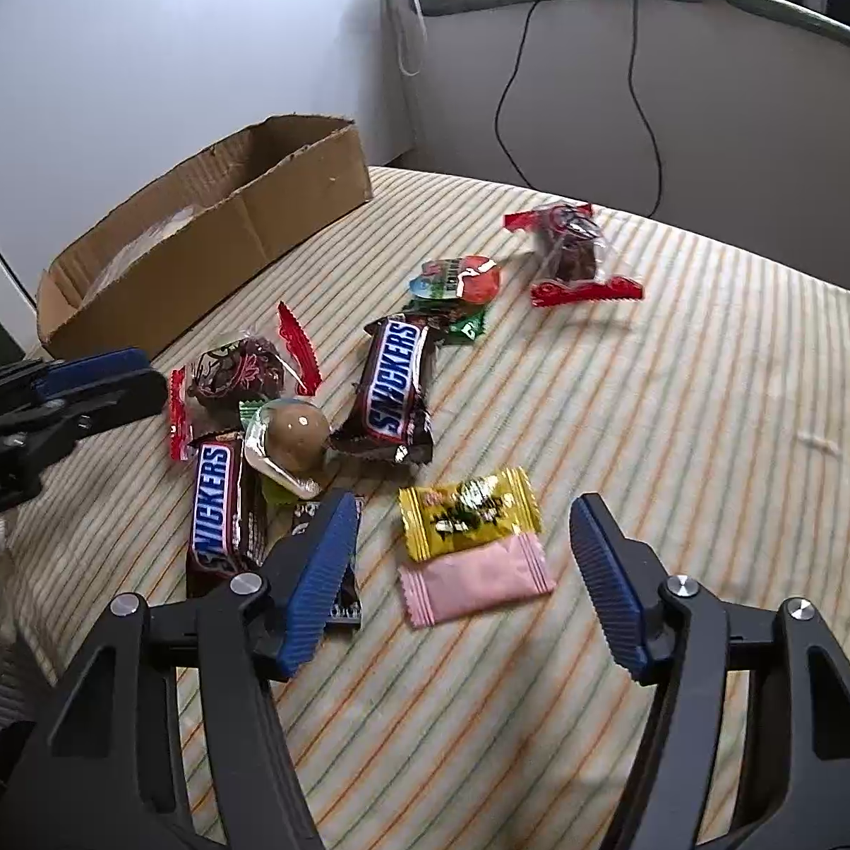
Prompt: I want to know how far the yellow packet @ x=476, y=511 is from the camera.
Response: 14.7 centimetres

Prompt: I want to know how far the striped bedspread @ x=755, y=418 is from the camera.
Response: 15.6 centimetres

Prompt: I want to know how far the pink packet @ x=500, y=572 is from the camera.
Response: 13.5 centimetres

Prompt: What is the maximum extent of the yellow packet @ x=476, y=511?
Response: 4.7 centimetres

